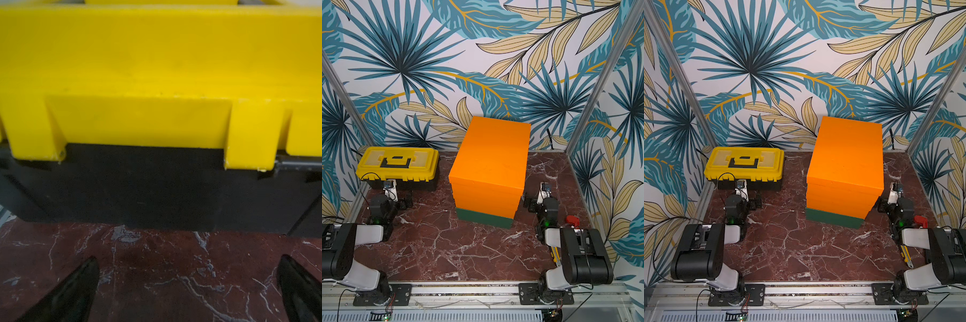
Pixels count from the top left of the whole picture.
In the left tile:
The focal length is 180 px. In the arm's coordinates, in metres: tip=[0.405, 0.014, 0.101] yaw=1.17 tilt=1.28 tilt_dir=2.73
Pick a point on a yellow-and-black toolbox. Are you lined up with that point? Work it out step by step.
Yellow-and-black toolbox: pixel (181, 69)
Spot straight below the gripper: (184, 302)
Gap right in the image: about -0.005 m
Gap up in the image: about 0.043 m
Image right, in the arm's axes = (cos(yaw), sin(yaw)) = (cos(1.17), sin(1.17)) = (0.390, 0.921)
Image up, in the arm's axes = (-sin(yaw), cos(yaw)) = (-0.921, 0.390)
Move = gap right * image right + gap up * image up = -0.005 * (0.390, 0.921) + 0.043 * (-0.921, 0.390) = (-0.042, 0.012) m
Goal = tip + move = (0.405, 0.014) + (-0.042, 0.012) = (0.363, 0.026) m
Length of the move = sqrt((-0.042)^2 + 0.012^2) = 0.044 m
Lined up (within 0.02 m)? 0.044 >= 0.02, so no
